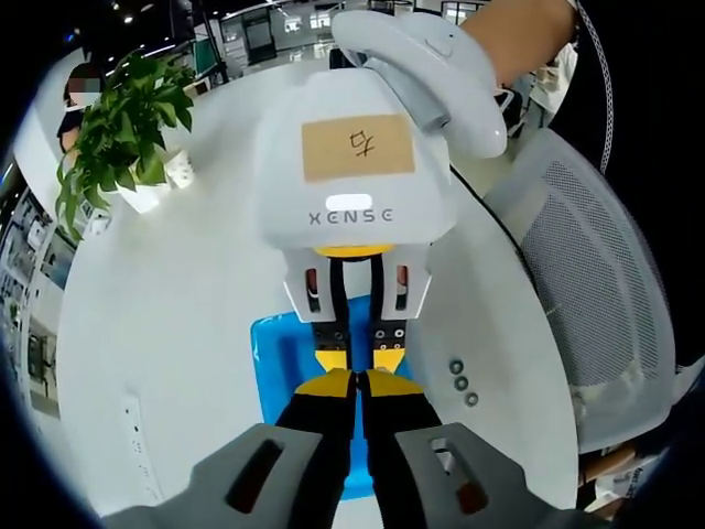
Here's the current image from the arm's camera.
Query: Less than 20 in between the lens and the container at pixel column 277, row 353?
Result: yes
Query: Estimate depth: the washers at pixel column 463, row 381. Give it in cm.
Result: Roughly 19.6 cm.
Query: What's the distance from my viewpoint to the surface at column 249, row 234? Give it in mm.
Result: I'd say 298 mm.
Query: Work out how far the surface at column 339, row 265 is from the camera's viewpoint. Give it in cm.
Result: Depth: 13.7 cm.
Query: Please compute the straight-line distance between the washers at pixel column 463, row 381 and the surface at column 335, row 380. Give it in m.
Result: Looks like 0.165 m.
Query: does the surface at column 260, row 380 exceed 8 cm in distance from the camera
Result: yes
